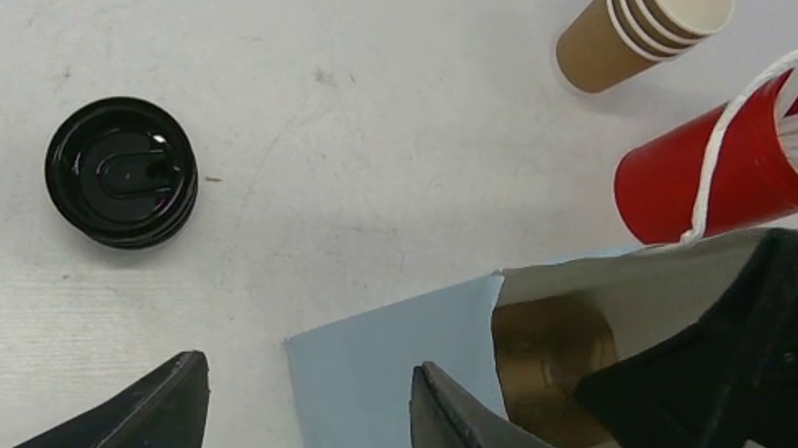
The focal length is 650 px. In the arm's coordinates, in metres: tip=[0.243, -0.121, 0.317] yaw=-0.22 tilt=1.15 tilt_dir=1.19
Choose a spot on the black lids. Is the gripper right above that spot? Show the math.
Black lids: pixel (121, 172)
Going straight down, the gripper lands at: (171, 419)
Offset right in the image ~ -0.046 m
Offset up in the image ~ 0.150 m
Image right, in the arm's axes = (cos(yaw), sin(yaw)) = (cos(-0.22), sin(-0.22)) = (0.976, -0.218)
Image up, in the arm's axes = (-sin(yaw), cos(yaw)) = (0.218, 0.976)
Move = offset right * image right + offset up * image up = -0.046 * (0.976, -0.218) + 0.150 * (0.218, 0.976) = (-0.012, 0.156) m
Goal = tip + move = (0.243, -0.121) + (-0.012, 0.156) = (0.231, 0.035) m
Distance to move = sqrt((-0.012)**2 + 0.156**2) = 0.156 m
Lined up (within 0.02 m)? 0.156 >= 0.02, so no
